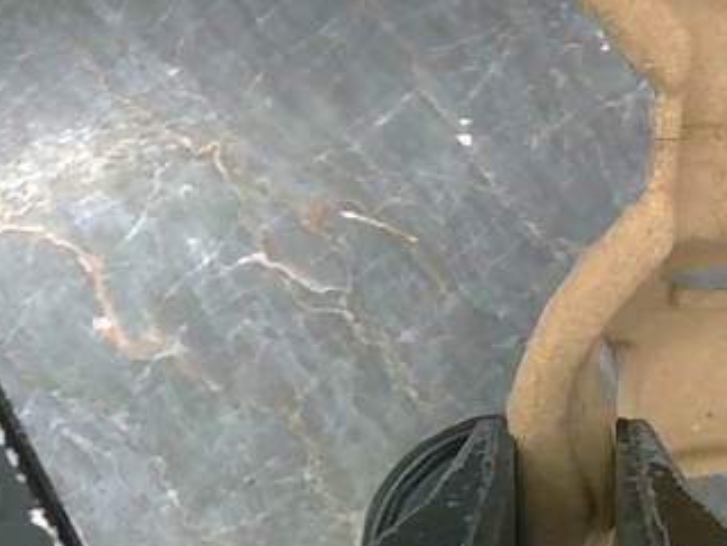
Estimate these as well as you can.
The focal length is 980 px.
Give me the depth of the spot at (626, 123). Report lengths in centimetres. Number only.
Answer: 43.8
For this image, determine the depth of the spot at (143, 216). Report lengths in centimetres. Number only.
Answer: 42.2
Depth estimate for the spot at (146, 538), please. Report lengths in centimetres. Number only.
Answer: 41.3
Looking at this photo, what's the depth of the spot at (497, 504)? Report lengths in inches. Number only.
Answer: 4.1
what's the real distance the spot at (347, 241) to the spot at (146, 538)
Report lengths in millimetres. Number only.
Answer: 144
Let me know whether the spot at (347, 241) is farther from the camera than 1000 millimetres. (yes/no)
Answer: no
